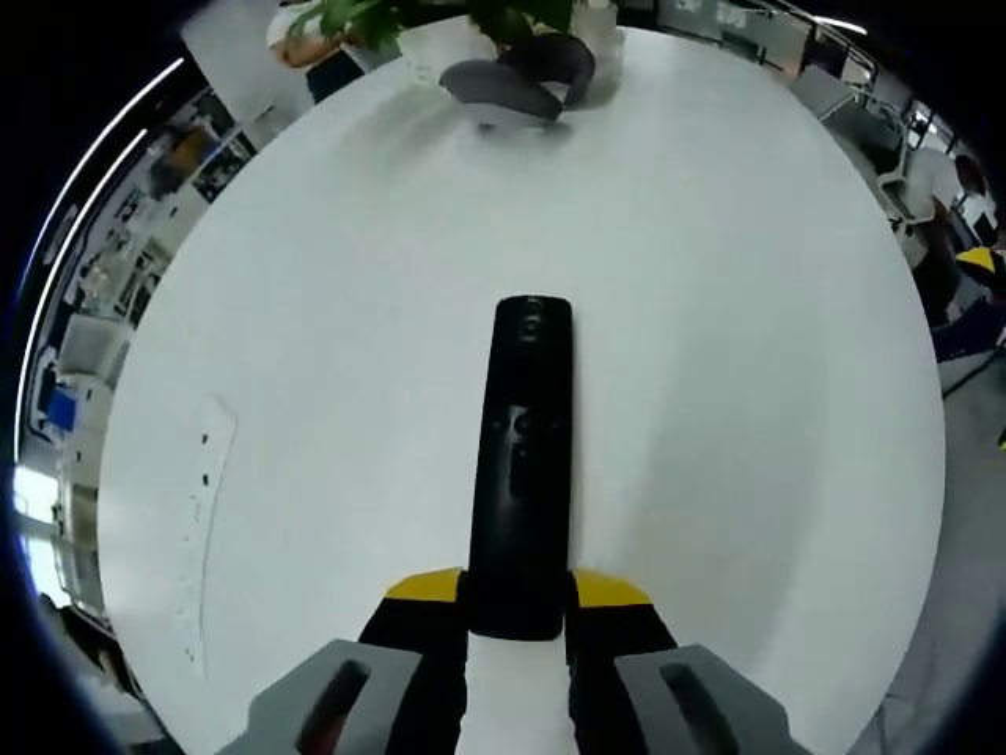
<question>Give me the depth of the long black remote.
A: 104 mm B: 220 mm</question>
<answer>A</answer>
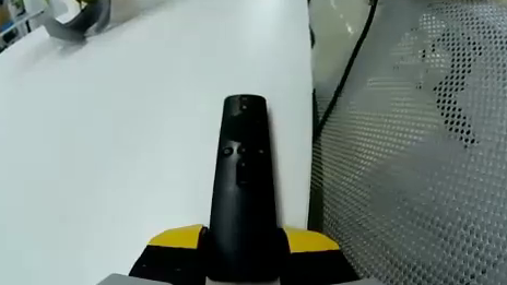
<question>Give me the depth of the black remote.
A: 215 mm B: 457 mm C: 101 mm D: 47 mm</question>
<answer>C</answer>
